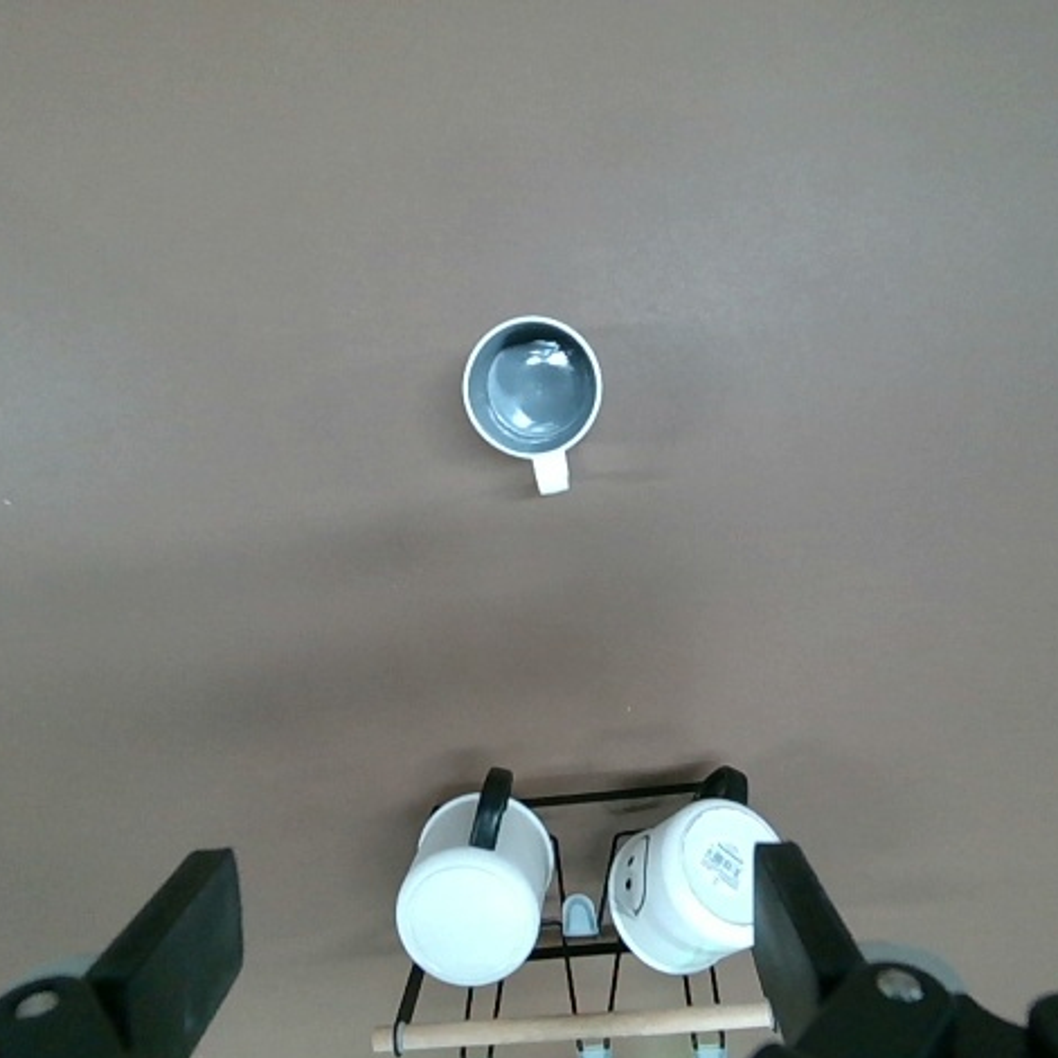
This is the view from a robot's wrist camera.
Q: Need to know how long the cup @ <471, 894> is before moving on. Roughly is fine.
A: ~5 in
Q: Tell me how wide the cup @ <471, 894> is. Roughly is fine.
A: ~3 in
